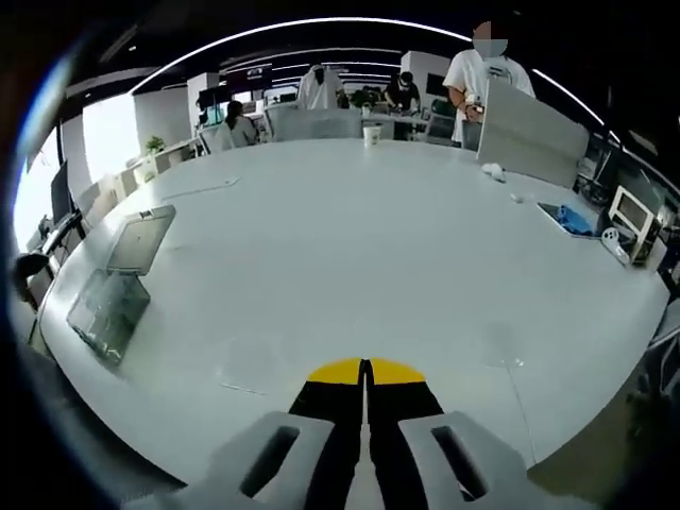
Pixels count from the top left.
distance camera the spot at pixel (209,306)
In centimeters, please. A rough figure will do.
Roughly 21 centimeters.
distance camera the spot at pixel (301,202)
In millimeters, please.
Roughly 399 millimeters.
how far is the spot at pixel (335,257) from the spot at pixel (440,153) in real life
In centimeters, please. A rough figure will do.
Roughly 78 centimeters.
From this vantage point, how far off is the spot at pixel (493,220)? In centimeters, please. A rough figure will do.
Roughly 37 centimeters.
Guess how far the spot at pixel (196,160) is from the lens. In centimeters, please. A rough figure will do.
Roughly 88 centimeters.
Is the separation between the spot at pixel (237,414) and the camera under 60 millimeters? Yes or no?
No.
